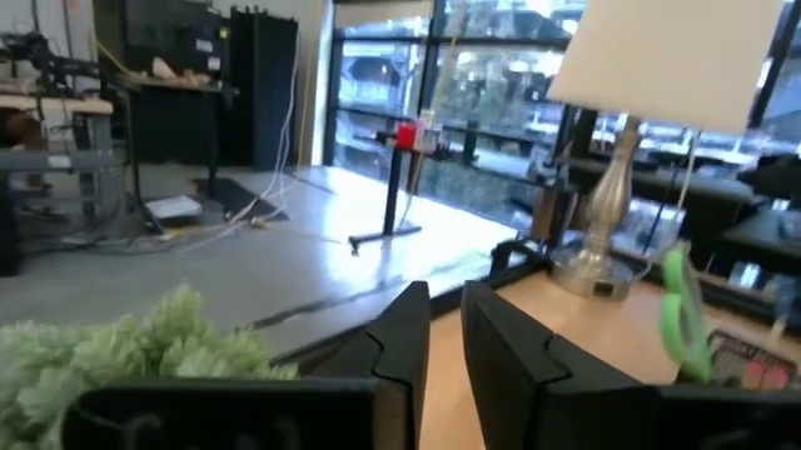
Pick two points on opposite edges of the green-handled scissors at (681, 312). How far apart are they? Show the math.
Actual size ~ 8.4 cm
Endpoints: (671, 247), (691, 375)
Size in pixels = sqrt((691 - 671)**2 + (375 - 247)**2) = 130 px
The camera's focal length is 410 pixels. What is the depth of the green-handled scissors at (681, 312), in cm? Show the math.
Depth = focal length * actual size / size in pixels = 410 * 8.4 / 130 = 26.5 cm
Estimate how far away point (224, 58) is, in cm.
298.6
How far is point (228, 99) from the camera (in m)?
2.93
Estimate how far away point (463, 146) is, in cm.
267.7
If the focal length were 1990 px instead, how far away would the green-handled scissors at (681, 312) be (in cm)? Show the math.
Depth = focal length * actual size / size in pixels = 1990 * 8.4 / 130 = 128.6 cm
